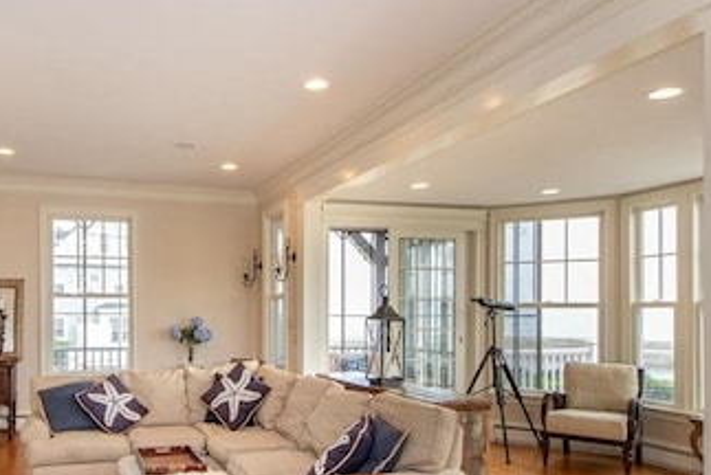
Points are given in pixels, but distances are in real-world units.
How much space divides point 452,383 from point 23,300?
4.77 m

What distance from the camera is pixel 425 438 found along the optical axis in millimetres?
3301

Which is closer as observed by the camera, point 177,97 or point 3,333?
point 177,97

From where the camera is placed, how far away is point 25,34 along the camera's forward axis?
3023 mm

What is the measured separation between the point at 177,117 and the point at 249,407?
2.16m

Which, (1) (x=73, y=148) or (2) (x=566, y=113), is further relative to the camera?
(1) (x=73, y=148)

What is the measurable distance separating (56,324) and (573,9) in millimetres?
5905

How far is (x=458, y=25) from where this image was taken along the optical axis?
3260 mm

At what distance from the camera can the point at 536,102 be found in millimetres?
3285

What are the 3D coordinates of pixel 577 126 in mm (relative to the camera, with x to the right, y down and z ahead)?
(1367, -699, 4520)

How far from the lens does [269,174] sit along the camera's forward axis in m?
6.75

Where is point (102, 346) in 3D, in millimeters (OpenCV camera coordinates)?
(-2826, 1216, 6924)

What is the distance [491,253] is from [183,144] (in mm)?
3820

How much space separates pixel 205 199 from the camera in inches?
294

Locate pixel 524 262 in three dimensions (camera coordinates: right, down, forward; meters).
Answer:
(1.76, 0.29, 7.53)

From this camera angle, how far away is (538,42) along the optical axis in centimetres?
311

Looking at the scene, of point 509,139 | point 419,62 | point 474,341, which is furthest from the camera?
point 474,341

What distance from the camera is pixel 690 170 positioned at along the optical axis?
5.89m

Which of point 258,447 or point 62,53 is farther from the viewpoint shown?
point 258,447

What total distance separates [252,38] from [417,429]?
2.12 m

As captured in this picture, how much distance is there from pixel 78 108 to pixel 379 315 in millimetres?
2608

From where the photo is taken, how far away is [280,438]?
4360 mm

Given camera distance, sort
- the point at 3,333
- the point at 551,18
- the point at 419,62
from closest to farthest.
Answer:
the point at 551,18, the point at 419,62, the point at 3,333
